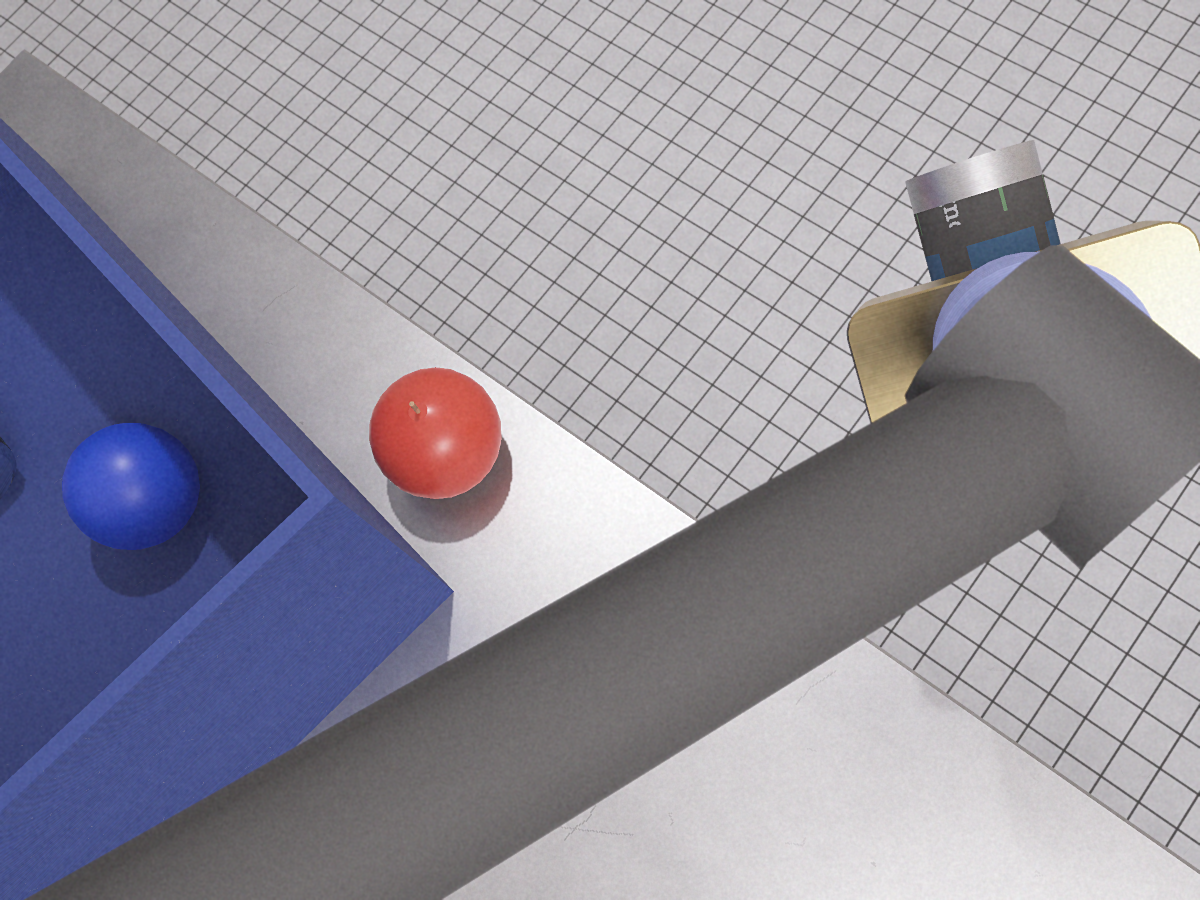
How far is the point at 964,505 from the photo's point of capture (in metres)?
0.23

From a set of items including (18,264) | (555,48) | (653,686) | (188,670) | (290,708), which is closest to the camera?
(653,686)

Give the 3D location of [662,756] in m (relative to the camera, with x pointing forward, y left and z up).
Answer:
(0.223, -0.013, -0.062)

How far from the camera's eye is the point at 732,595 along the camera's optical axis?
0.726 feet

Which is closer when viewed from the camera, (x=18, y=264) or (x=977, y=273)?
(x=977, y=273)

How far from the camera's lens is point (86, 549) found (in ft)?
2.01

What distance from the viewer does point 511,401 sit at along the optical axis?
608 millimetres

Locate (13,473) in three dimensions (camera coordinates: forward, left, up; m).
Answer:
(0.620, 0.328, -0.013)

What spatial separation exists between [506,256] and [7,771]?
3.533 ft

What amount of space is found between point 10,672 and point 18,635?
0.02 metres

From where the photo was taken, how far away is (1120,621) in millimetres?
1269

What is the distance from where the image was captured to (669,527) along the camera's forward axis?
0.57m

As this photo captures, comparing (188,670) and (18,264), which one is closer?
(188,670)

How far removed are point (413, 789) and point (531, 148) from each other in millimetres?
1481

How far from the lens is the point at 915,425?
9.52 inches

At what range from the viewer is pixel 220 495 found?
0.61 meters

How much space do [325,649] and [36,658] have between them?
198 mm
